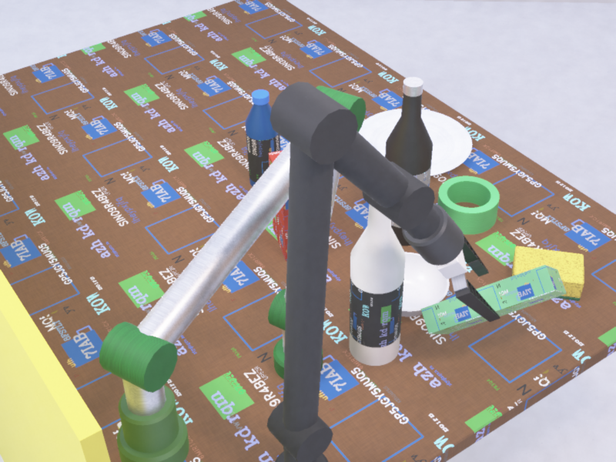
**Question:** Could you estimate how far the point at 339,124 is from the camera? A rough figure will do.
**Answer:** 0.8 m

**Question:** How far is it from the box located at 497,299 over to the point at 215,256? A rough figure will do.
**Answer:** 0.4 m

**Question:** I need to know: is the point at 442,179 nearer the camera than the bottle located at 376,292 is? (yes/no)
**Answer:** no

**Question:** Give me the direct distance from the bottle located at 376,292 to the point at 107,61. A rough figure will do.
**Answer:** 1.1 m

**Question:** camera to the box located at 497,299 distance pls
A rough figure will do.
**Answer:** 1.2 m

